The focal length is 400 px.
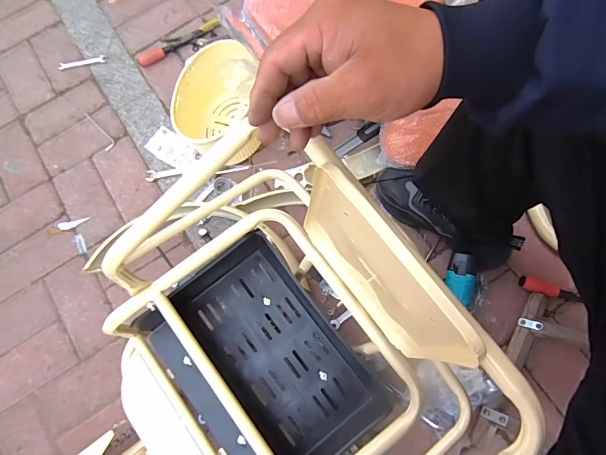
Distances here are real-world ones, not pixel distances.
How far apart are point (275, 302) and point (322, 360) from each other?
117 mm

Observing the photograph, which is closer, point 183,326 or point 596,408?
point 596,408

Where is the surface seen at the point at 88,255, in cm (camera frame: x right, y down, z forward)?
(-43.5, 5.7, 80.4)

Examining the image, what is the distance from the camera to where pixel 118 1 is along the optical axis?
3.194 ft

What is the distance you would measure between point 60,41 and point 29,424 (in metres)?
0.846

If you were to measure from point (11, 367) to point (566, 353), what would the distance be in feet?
3.310

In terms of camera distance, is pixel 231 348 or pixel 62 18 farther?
pixel 62 18

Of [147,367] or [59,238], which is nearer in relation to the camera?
[147,367]

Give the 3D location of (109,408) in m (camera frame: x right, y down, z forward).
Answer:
(-0.354, 0.331, 0.724)

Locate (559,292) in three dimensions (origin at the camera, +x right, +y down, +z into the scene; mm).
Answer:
(473, 120, 728)

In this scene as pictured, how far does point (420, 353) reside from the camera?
1.441 feet

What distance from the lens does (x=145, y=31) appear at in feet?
3.149

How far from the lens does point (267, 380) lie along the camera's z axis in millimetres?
612

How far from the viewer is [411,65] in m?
0.229

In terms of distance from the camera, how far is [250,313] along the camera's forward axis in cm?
64.1

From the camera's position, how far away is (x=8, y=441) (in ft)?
2.314

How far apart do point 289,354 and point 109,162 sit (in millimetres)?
581

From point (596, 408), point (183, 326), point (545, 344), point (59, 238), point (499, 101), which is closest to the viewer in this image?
point (499, 101)

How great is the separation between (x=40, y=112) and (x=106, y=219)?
1.057 feet

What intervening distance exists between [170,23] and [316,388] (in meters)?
0.895

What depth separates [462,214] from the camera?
639 mm

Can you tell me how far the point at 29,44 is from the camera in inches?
37.78

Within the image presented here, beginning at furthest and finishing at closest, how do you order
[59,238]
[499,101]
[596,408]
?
[59,238]
[596,408]
[499,101]
